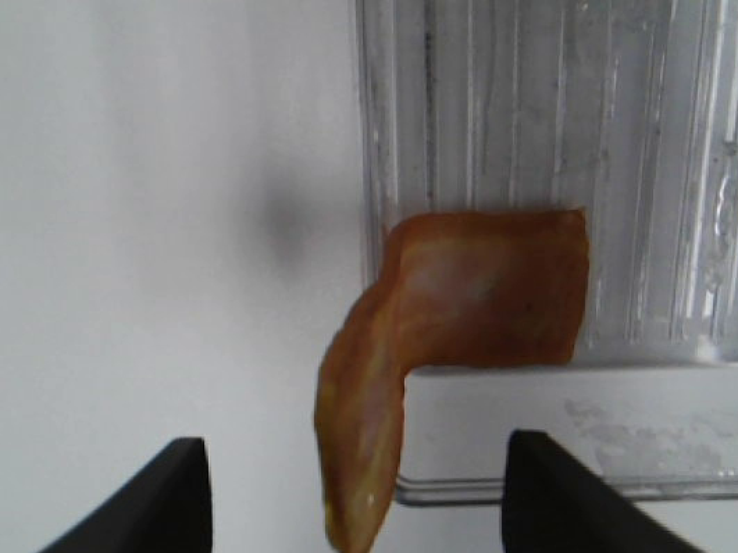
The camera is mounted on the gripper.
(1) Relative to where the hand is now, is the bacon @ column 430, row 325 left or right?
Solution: right
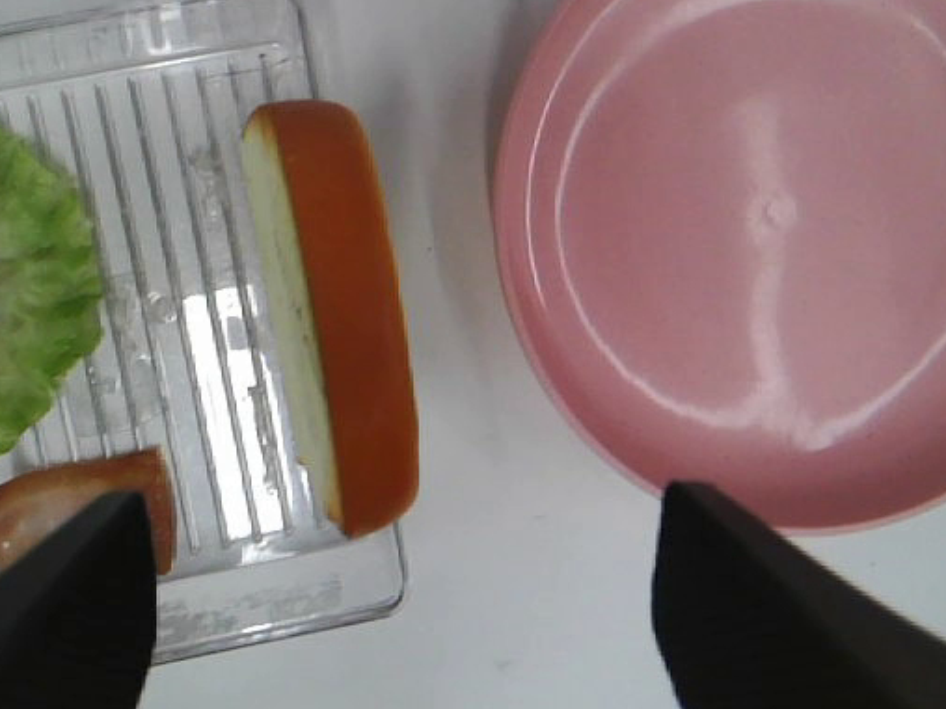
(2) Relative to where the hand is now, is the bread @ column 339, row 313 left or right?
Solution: left
